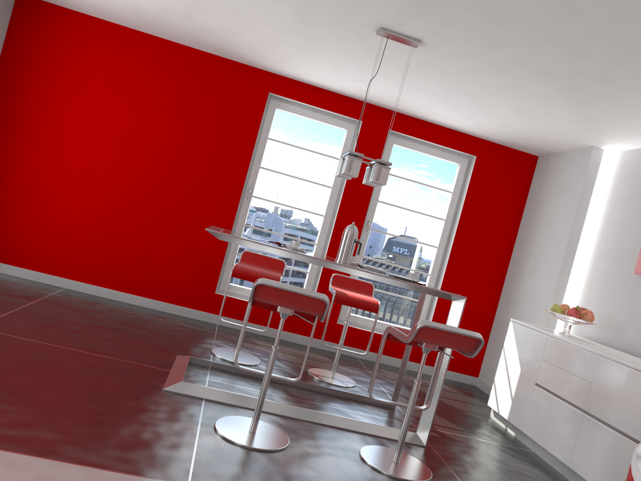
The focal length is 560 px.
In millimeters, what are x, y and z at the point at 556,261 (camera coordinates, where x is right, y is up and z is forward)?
(2223, -197, 5223)

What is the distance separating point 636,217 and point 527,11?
8.09 ft

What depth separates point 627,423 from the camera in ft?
10.7

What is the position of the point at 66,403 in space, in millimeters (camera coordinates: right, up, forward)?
(-1264, -809, 2765)

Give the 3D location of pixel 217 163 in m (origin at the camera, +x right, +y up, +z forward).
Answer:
(-1.03, 0.77, 5.56)

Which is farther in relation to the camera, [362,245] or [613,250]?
[362,245]

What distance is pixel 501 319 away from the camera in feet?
19.5

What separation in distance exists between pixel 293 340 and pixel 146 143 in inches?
97.3

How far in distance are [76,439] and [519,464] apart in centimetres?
282

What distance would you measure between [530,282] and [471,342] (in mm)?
2902

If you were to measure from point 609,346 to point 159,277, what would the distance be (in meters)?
4.12

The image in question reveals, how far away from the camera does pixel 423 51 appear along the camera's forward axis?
13.0 ft

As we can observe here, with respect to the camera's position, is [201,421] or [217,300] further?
[217,300]

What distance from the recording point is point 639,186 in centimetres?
470

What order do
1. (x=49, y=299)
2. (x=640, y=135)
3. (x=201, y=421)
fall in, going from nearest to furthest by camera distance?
(x=201, y=421)
(x=640, y=135)
(x=49, y=299)

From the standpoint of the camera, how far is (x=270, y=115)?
5726mm

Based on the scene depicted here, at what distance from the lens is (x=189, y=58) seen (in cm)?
547

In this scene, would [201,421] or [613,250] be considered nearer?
[201,421]

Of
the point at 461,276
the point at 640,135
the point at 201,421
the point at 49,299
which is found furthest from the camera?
the point at 461,276

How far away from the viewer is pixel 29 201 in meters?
5.32

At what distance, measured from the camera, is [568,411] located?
3796mm

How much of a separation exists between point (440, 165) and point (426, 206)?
0.47 meters

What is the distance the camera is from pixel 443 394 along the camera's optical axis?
17.1ft
